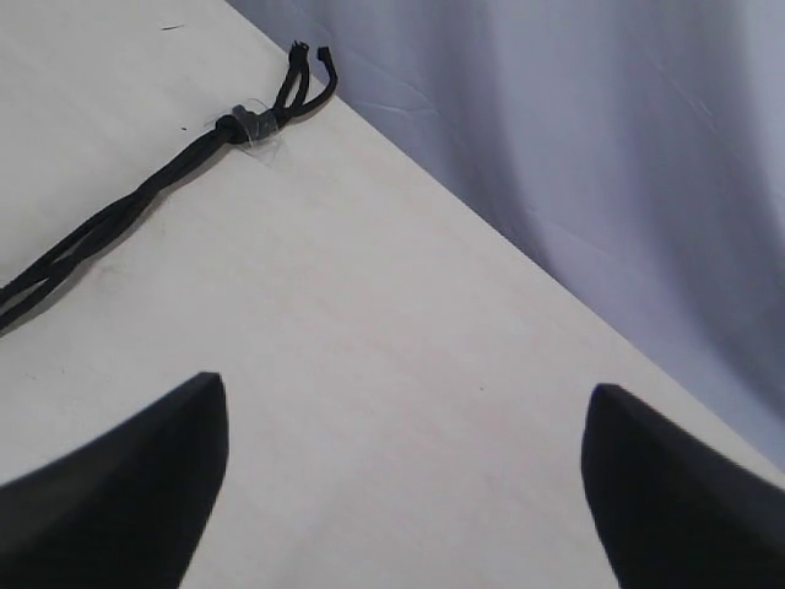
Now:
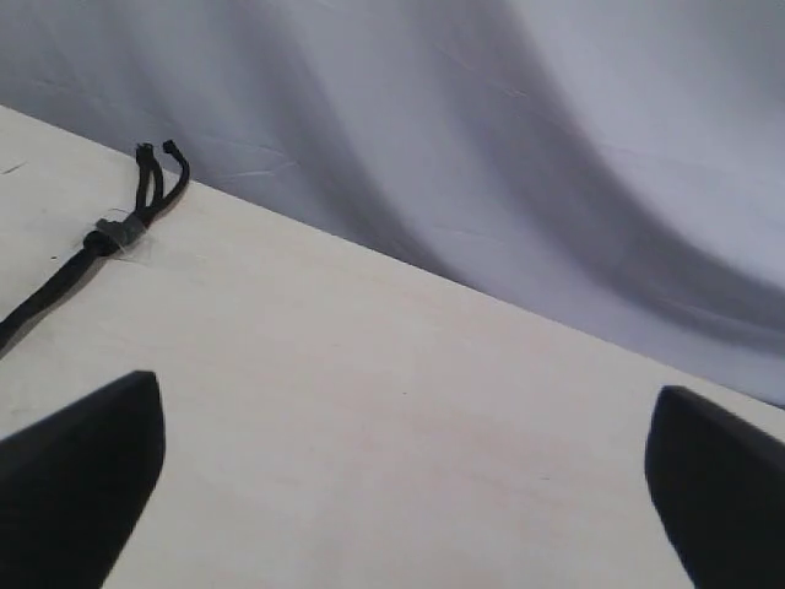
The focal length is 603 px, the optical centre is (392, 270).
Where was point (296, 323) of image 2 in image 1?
[394, 276]
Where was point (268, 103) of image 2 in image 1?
[430, 40]
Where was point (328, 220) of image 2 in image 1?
[447, 178]
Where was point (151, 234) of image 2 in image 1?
[282, 137]
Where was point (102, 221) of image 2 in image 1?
[239, 108]
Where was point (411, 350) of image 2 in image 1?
[501, 345]
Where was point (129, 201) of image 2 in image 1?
[270, 96]
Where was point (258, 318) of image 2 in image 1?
[358, 257]
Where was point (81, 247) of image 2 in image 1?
[213, 127]
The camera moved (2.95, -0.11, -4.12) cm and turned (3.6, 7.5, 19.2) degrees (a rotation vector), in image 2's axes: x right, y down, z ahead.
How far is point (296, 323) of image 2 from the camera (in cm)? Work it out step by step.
Same point in image 1: (394, 276)
Lens distortion: small
With the camera's turn undone = (394, 276) rotated by (-3.6, -7.5, -19.2) degrees = (324, 326)
Disparity in x = 324 − 296 = 28 px
Pixels from centre = 324 − 392 = -68 px
Depth = (focal length × move right − pixels from centre × move ahead) / disparity = (603 × 2.95 − (-68) × (-4.12)) / 28 = (1778.85 − 280.16) / 28 = 1498.69 / 28 = 53.5 cm
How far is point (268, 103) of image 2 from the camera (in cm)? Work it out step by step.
Same point in image 1: (430, 40)
Lens distortion: small
With the camera's turn undone = (430, 40) rotated by (-3.6, -7.5, -19.2) degrees = (282, 93)
Disparity in x = 282 − 268 = 14 px
Pixels from centre = 282 − 392 = -110 px
Depth = (focal length × move right − pixels from centre × move ahead) / disparity = (603 × 2.95 − (-110) × (-4.12)) / 14 = (1778.85 − 453.2) / 14 = 1325.65 / 14 = 94.7 cm
